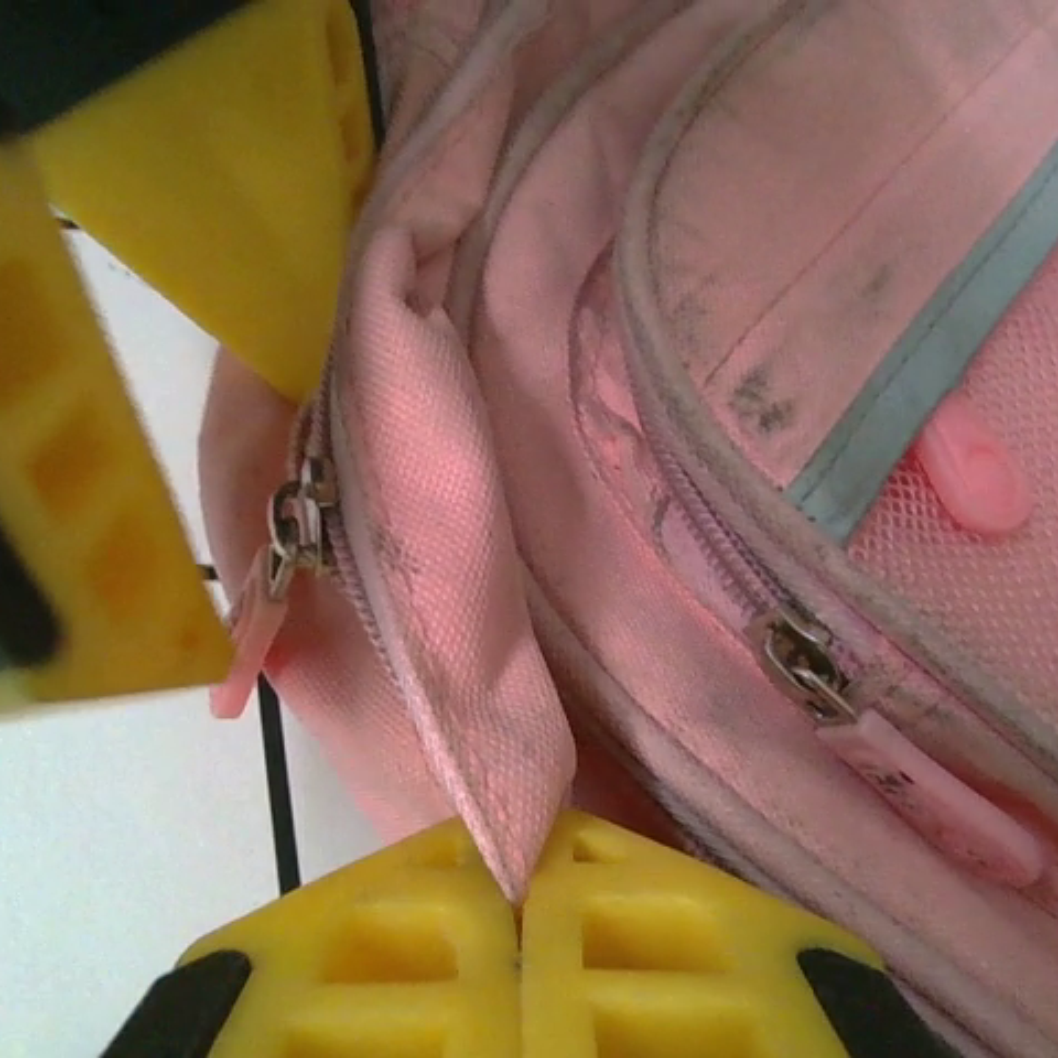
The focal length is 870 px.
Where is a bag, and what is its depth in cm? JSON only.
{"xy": [748, 463], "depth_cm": 11.1}
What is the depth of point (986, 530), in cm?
12.4
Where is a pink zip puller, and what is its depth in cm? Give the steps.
Pixel: (944, 810)
Edge pixels: (757, 622), (1027, 884)
Size in the image = sqrt((1027 - 757)**2 + (884 - 622)**2) = 376 px
Physical size ~ 4.5 cm
Distance = focal length * physical size / size in the image = 870 * 4.5 / 376 = 10.4 cm
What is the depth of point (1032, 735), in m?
0.104
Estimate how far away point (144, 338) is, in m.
0.205
